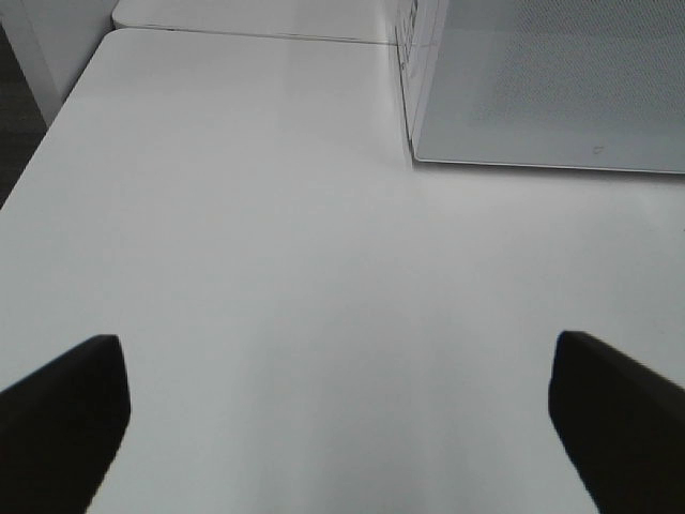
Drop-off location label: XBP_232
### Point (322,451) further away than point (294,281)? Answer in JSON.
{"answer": false}

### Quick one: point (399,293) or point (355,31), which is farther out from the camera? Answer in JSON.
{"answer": "point (355,31)"}

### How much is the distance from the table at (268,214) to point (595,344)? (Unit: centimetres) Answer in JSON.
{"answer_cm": 37.0}

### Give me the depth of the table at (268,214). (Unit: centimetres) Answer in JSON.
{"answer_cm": 45.9}

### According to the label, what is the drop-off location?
XBP_232

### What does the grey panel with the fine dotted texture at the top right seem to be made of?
Probably metal

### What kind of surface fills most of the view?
A plain, pale, smooth surface

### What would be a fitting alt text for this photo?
Two dark gripper fingers frame an empty pale surface, with a grey panelled object at the top right.

